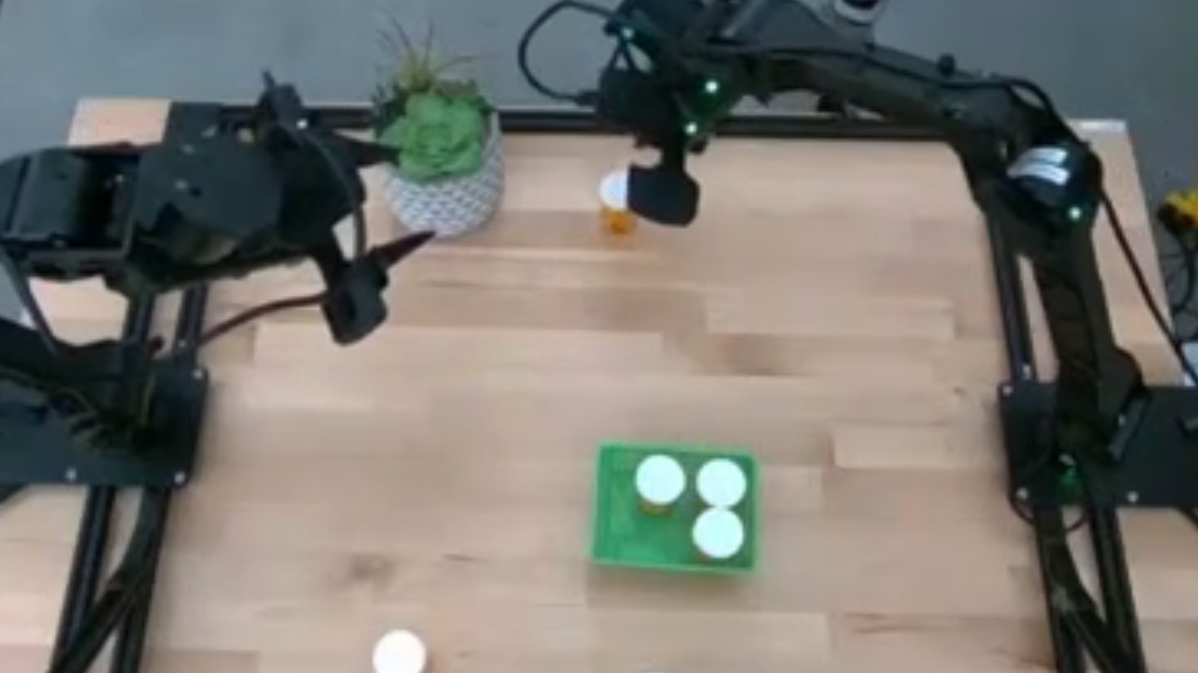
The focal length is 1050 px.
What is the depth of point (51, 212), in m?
0.61
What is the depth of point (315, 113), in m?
0.74
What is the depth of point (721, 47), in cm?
82.5
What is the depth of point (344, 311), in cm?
70.3
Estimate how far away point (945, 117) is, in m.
0.75
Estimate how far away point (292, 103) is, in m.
0.72
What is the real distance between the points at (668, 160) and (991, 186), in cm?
30.5
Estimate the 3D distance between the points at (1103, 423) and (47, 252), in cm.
83.3
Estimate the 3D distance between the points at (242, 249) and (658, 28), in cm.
39.8
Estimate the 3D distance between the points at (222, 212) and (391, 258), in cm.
16.7
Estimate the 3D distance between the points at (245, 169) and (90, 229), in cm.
10.3
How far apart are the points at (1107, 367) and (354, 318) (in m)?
0.63
